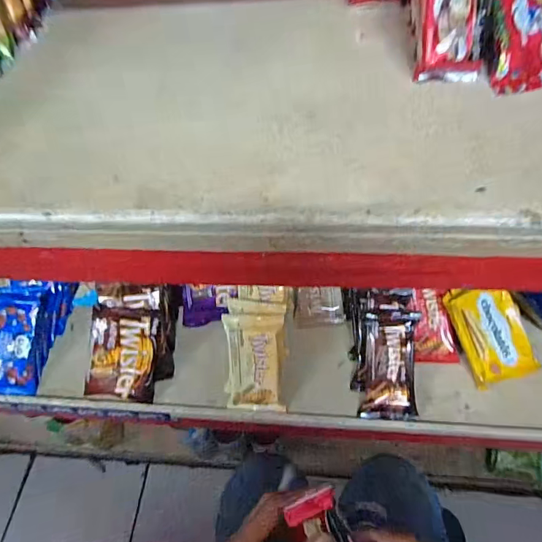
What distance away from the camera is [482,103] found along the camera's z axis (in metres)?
0.273

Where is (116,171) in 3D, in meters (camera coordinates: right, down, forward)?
(-0.102, -0.066, 0.269)

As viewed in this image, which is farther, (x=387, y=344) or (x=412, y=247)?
(x=387, y=344)

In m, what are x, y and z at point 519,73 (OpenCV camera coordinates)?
(0.169, -0.134, 0.277)

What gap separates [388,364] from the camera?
534 mm

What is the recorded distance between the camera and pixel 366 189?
0.778ft

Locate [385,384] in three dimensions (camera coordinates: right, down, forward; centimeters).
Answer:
(14.9, 14.8, 53.2)

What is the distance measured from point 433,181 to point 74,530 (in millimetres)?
1419

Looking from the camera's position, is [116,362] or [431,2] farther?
[116,362]

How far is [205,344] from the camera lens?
637mm

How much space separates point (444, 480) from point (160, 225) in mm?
927

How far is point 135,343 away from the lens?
56.8 cm

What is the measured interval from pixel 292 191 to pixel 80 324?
563 millimetres

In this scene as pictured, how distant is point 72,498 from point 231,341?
1042mm

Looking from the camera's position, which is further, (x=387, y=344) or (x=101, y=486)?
(x=101, y=486)

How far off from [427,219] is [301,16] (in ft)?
0.819

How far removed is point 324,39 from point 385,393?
0.414m

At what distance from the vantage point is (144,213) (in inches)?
8.94

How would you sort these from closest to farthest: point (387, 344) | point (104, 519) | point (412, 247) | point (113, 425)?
point (412, 247) < point (387, 344) < point (113, 425) < point (104, 519)

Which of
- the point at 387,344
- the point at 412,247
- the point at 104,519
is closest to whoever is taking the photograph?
the point at 412,247

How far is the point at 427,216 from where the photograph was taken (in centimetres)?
20.7

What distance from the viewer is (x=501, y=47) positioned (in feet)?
0.895

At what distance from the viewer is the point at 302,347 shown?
61.4 cm
